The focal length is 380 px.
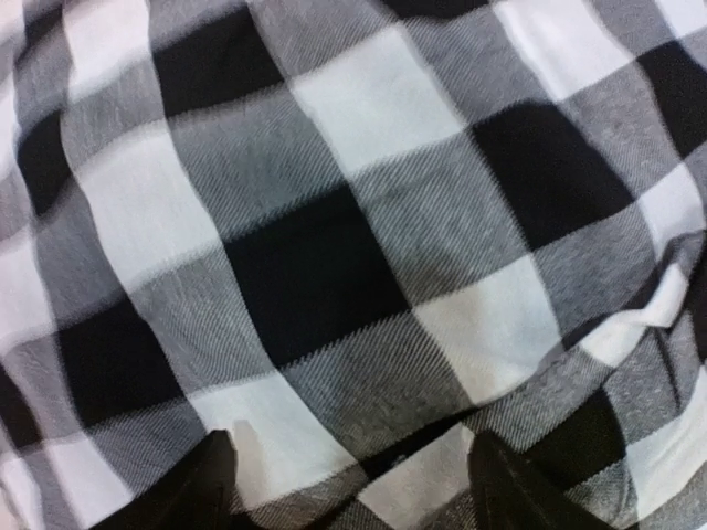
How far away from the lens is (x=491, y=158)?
0.10m

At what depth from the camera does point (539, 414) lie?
84 mm

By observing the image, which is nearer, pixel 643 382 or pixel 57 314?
pixel 643 382

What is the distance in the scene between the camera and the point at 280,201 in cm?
9.8

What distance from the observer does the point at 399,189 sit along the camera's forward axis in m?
0.10

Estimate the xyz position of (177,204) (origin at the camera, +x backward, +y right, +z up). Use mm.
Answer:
(-98, -49, 15)

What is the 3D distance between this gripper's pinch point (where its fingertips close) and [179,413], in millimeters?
50

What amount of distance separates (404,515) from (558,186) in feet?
0.33

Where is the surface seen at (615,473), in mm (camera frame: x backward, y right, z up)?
(-75, 74, -60)

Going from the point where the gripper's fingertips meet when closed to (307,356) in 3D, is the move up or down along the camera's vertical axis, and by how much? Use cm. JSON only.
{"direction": "up", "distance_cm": 2.8}

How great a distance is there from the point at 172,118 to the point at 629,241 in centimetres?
14.1

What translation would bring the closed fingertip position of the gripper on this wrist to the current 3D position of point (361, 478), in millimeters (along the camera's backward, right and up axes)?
(5, 3, -5)

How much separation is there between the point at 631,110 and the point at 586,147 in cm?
2.5

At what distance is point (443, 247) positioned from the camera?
9.5cm

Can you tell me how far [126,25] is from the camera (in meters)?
0.10

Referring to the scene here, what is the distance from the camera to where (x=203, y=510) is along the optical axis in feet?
0.23

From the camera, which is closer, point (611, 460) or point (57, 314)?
point (611, 460)

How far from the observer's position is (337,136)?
98 millimetres

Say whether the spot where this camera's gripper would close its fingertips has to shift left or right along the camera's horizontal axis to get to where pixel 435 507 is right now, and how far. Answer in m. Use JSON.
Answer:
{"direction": "right", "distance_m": 0.023}

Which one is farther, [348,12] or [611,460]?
[348,12]

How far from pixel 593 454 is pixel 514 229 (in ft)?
0.22

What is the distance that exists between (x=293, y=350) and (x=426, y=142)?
0.211 feet

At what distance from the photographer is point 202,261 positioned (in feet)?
0.32

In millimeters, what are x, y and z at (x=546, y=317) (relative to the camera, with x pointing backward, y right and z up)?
(-89, 51, -15)

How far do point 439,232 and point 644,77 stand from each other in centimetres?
9.4
